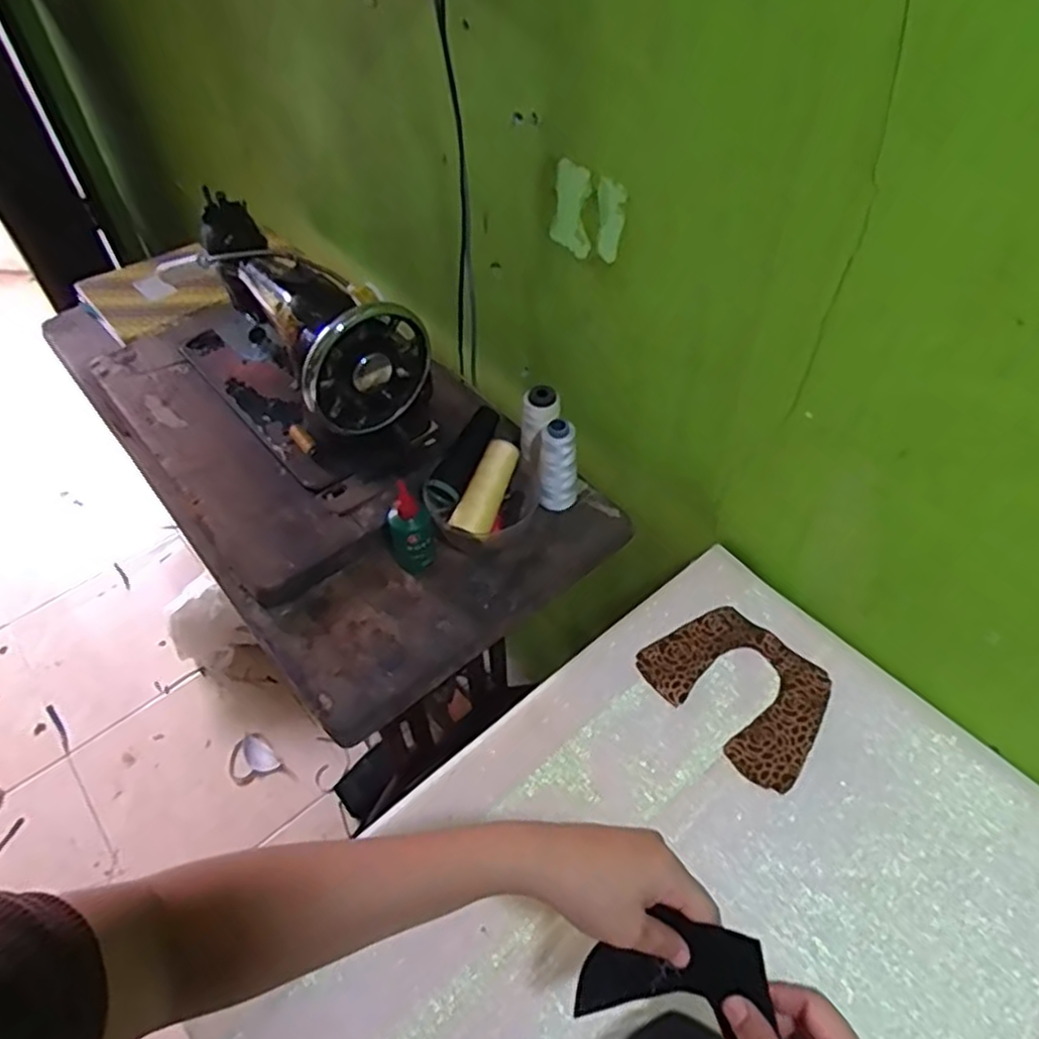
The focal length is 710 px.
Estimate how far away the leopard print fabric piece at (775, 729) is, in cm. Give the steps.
Endpoints: (644, 647), (790, 789)
Actual size: about 18.9 cm
Size in pixels = sqrt((790 - 644)^2 + (789 - 647)^2) = 204 px
Depth = focal length * actual size / size in pixels = 710 * 18.9 / 204 = 65.8 cm
